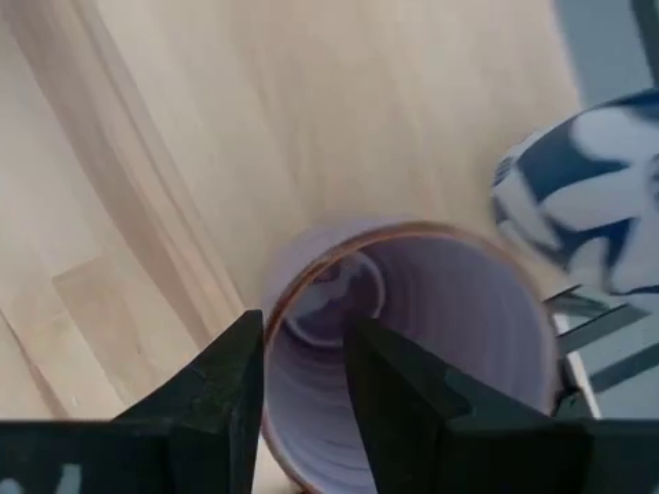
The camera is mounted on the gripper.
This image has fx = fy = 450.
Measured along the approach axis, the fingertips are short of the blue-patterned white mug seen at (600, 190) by 0.045 m.
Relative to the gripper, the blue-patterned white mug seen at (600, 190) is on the right.
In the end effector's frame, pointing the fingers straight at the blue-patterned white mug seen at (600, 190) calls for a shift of 0.097 m to the right and 0.024 m up.
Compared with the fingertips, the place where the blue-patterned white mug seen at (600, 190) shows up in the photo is higher.
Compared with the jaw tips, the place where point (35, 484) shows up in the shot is lower.
